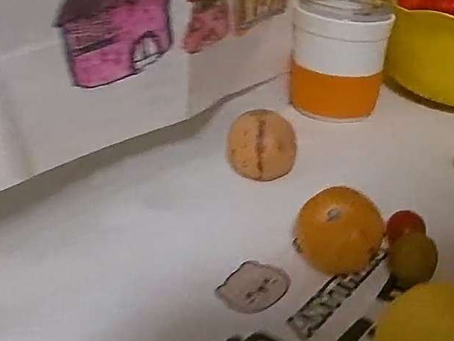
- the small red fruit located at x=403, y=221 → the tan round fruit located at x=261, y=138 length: 10.9 cm
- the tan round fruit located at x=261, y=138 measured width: 4.7 cm
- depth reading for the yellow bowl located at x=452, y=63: 44.2 cm
